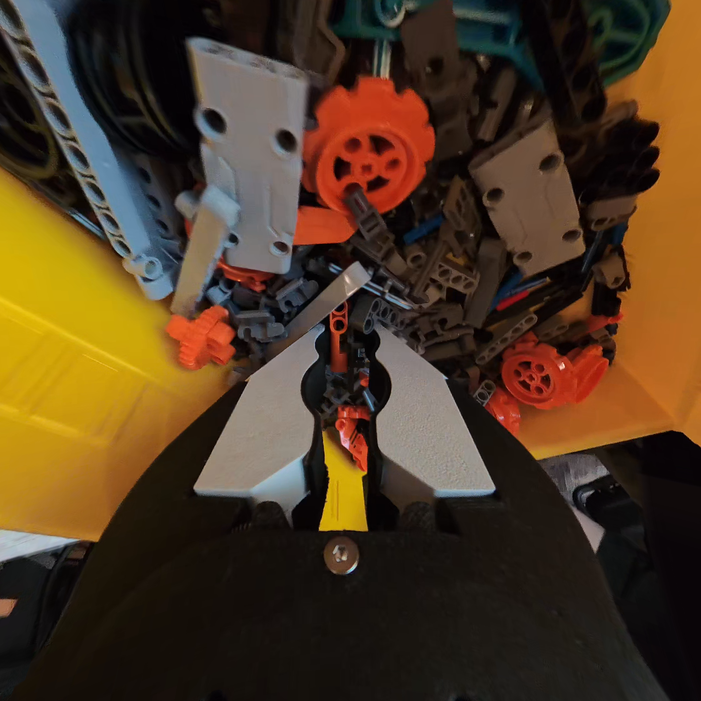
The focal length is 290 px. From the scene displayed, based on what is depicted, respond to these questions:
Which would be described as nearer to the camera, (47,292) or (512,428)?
(47,292)

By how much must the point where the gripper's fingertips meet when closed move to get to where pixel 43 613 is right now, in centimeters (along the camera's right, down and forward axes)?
(-117.9, 102.8, 97.9)

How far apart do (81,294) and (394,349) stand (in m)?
0.114

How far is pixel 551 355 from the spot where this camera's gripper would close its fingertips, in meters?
0.108

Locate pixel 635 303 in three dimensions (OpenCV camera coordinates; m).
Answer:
(0.140, -0.023, 0.144)

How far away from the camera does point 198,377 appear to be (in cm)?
13.4

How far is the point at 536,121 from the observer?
87mm

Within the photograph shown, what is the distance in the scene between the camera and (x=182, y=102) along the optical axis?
0.238ft

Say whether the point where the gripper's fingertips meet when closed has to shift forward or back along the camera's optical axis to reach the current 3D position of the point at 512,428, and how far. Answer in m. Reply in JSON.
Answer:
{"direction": "forward", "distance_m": 0.024}

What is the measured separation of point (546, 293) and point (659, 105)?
0.247ft

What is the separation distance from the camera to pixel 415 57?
0.075 m

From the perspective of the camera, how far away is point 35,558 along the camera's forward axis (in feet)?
3.677

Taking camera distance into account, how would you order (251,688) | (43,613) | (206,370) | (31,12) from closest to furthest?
(251,688) → (31,12) → (206,370) → (43,613)

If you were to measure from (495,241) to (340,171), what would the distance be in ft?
0.223

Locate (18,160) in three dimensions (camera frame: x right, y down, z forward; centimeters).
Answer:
(-9.7, -5.6, 8.6)

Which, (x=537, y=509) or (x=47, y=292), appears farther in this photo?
(x=47, y=292)

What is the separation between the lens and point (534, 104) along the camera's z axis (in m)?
0.087

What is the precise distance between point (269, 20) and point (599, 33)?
84 millimetres

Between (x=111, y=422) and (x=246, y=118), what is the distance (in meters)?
0.103

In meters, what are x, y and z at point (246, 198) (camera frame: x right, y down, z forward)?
(-0.030, -0.044, 0.085)

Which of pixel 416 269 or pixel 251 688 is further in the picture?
pixel 416 269

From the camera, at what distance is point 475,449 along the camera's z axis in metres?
0.072

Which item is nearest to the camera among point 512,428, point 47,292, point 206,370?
point 47,292

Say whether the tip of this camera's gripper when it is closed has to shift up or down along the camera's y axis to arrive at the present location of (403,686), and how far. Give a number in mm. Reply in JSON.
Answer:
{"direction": "down", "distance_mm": 57}

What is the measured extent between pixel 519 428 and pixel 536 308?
0.084 m

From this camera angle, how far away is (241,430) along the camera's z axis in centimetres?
7.8

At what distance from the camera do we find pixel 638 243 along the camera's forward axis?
123 mm
